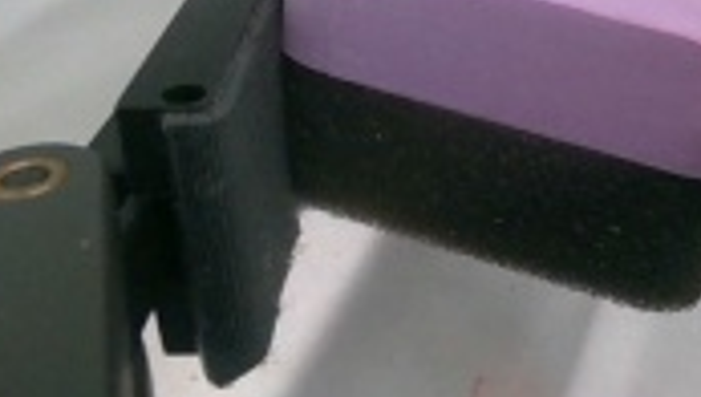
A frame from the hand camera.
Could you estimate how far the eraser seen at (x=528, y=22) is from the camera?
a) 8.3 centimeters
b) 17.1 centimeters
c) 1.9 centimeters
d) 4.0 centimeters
a
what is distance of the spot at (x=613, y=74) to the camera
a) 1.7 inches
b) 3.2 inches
b
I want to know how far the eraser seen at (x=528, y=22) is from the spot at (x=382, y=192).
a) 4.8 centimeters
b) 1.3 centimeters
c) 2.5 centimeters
c
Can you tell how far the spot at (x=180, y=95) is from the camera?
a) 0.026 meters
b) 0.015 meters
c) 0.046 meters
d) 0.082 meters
d
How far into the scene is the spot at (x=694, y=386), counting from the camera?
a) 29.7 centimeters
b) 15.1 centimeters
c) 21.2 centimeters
c
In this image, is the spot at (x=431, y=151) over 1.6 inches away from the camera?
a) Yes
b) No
a
